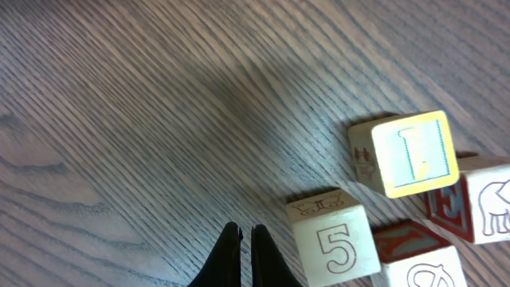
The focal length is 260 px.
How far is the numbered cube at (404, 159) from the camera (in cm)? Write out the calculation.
True span ≈ 3.1 cm
Endpoints: (395, 116), (412, 193)
Span in pixels = √((412 - 395)² + (193 - 116)²) = 79 px
Depth = focal length × true span / span in pixels = 260 × 3.1 / 79 = 10.2 cm
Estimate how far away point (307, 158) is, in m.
0.132
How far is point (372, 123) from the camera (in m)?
0.111
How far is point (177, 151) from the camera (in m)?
0.135
